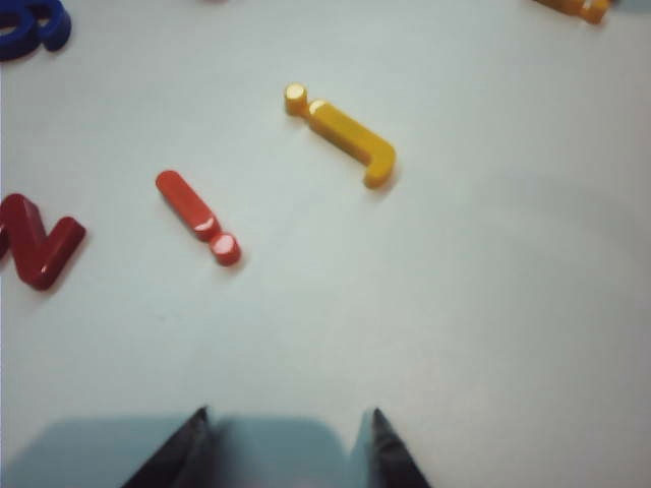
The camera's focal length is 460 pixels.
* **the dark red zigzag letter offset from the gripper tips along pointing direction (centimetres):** 3.7
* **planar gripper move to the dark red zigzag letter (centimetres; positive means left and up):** 6.5, 2.0
